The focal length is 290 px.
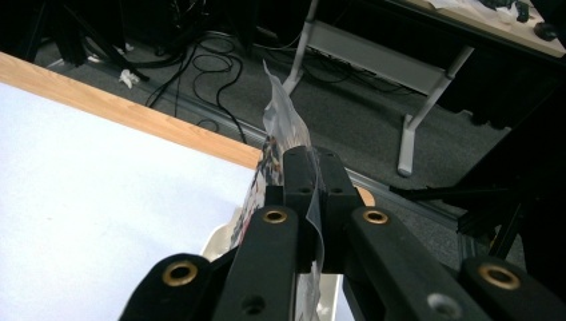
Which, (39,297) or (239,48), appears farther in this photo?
(239,48)

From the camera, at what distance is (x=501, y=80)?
1605 mm

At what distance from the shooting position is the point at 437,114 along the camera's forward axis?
176.7 cm

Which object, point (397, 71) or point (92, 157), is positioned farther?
point (397, 71)

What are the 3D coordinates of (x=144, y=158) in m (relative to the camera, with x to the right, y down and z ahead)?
(-0.207, -0.003, 0.436)

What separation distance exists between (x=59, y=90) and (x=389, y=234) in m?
0.629

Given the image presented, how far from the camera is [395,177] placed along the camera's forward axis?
53.94 inches

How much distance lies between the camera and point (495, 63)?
1559mm

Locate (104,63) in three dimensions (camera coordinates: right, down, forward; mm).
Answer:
(-893, -486, 1449)

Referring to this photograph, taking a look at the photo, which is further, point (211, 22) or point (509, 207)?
point (211, 22)

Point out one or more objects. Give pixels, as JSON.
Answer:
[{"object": "crinkled film", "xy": [287, 143]}]

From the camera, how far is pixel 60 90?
512 millimetres

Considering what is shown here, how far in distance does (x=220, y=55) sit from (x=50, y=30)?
79.3cm

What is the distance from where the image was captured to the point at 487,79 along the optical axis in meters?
1.635

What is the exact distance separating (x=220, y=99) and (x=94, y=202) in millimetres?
1146

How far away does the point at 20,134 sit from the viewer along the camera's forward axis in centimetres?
41.9

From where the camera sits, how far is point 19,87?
1.632 ft

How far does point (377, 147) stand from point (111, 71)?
1.378m
